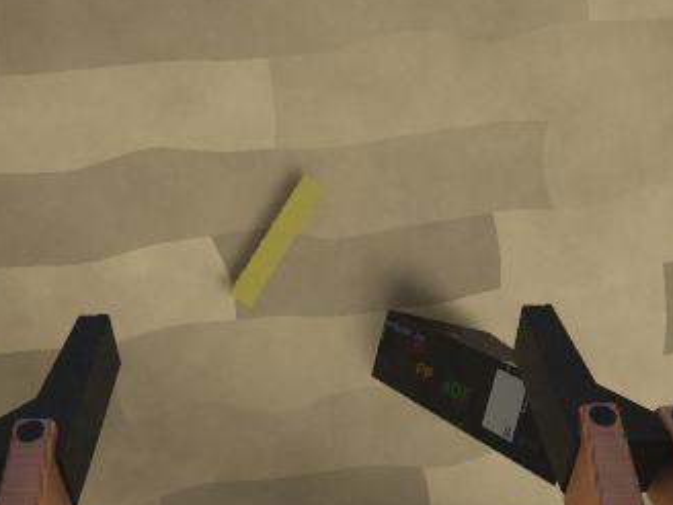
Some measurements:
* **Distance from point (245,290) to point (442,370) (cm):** 12.9 centimeters
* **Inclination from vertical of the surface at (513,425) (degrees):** 27°
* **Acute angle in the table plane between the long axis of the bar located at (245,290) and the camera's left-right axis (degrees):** 57°
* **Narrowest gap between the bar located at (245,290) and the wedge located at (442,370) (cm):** 7.8 centimeters
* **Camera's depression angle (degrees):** 81°
